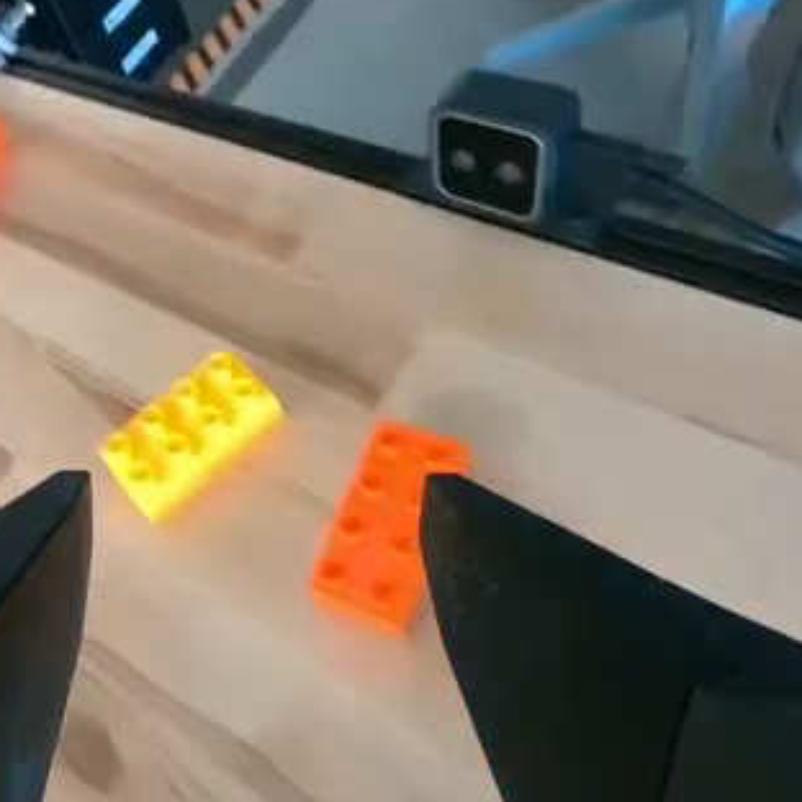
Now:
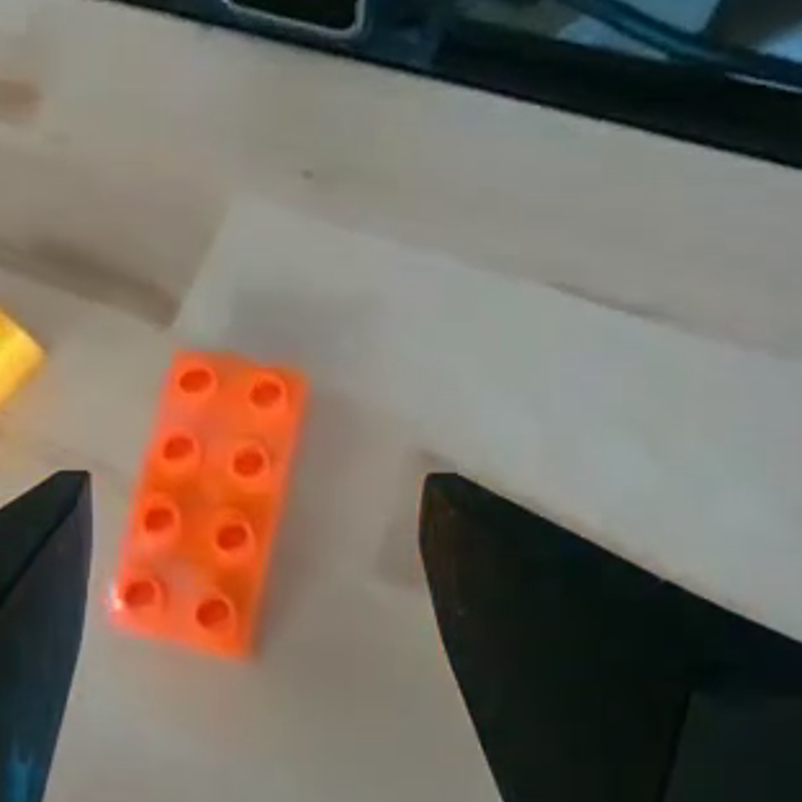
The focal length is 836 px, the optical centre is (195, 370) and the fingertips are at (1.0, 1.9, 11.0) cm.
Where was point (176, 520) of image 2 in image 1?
[365, 528]
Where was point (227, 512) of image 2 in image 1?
[401, 528]
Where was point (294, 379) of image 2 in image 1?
[459, 448]
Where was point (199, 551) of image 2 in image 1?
[379, 550]
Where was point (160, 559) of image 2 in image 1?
[351, 551]
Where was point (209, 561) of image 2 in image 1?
[385, 558]
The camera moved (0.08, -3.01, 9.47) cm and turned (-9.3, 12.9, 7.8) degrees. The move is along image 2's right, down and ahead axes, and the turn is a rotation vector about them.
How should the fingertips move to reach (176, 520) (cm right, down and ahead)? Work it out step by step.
Same point in image 1: (365, 528)
Lens distortion: small
Without the rotation = (365, 528) rotated by (9.3, -12.9, -7.8) degrees = (183, 378)
Shift in y = 378 − 520 = -142 px
Pixels from centre = 378 − 370 = 8 px
Depth = (focal length × move down − pixels from centre × move ahead) ÷ shift = (836 × (-3.01) − 8 × 9.47) ÷ (-142) = (-2516.36 − 75.76) ÷ (-142) = -2592.12 ÷ (-142) = 18.3 cm
Right of the camera = (x − centre x) × depth ÷ focal length = (176 − 195) × 18.3 ÷ 836 = -0.4 cm
Down from the camera = (y − centre y) × depth ÷ focal length = (520 − 370) × 18.3 ÷ 836 = 3.3 cm
From the fingertips = (right, down, depth) − fingertips = (-0.4, 3.3, 18.3) − (1.0, 1.9, 11.0) = (-1.4, 1.4, 7.3) cm
Would the fingertips close on that exact spot? no
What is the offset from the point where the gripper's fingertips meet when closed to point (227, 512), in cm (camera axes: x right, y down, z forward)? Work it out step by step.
Same point in image 1: (401, 528)
Lens distortion: small
Without the rotation = (401, 528) rotated by (9.3, -12.9, -7.8) degrees = (217, 372)
Shift in y = 372 − 512 = -140 px
Pixels from centre = 372 − 370 = 2 px
Depth = (focal length × move down − pixels from centre × move ahead) ÷ shift = (836 × (-3.01) − 2 × 9.47) ÷ (-140) = (-2516.36 − 18.94) ÷ (-140) = -2535.3 ÷ (-140) = 18.1 cm
Right of the camera = (x − centre x) × depth ÷ focal length = (227 − 195) × 18.1 ÷ 836 = 0.7 cm
Down from the camera = (y − centre y) × depth ÷ focal length = (512 − 370) × 18.1 ÷ 836 = 3.1 cm
From the fingertips = (right, down, depth) − fingertips = (0.7, 3.1, 18.1) − (1.0, 1.9, 11.0) = (-0.3, 1.2, 7.1) cm
Would the fingertips close on that exact spot? no
